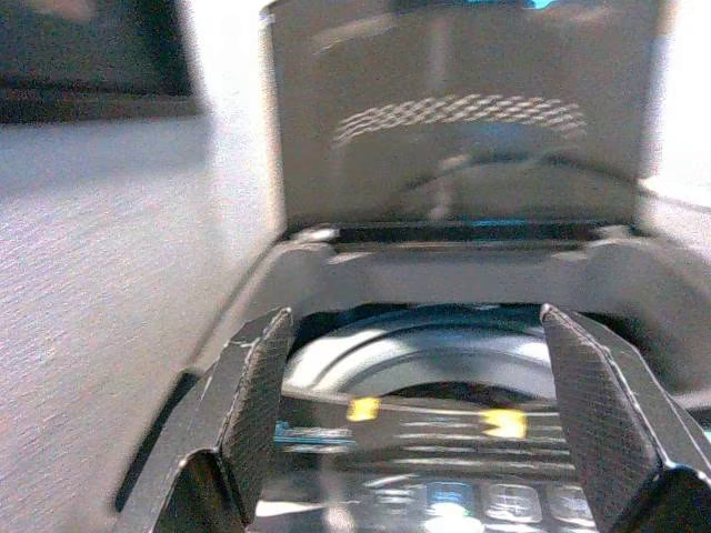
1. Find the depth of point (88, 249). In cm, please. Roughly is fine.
45
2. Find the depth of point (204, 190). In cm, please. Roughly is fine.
67
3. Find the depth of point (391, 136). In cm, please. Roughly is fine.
54
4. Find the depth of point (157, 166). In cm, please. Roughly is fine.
56
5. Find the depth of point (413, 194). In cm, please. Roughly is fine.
56
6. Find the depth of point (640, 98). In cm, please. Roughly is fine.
47
